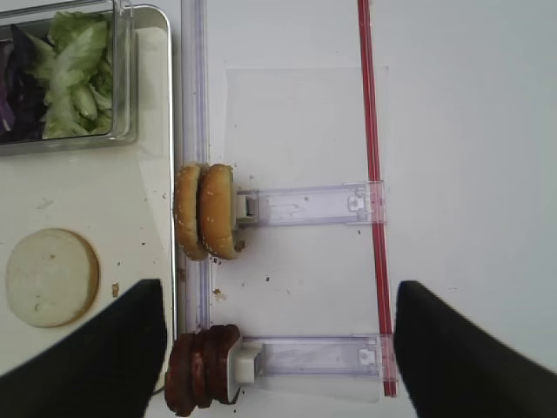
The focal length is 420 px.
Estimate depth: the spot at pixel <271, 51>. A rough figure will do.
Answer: ~418 millimeters
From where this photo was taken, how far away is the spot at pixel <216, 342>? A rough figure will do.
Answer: ~344 millimeters
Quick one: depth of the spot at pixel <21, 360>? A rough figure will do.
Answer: ~421 millimeters
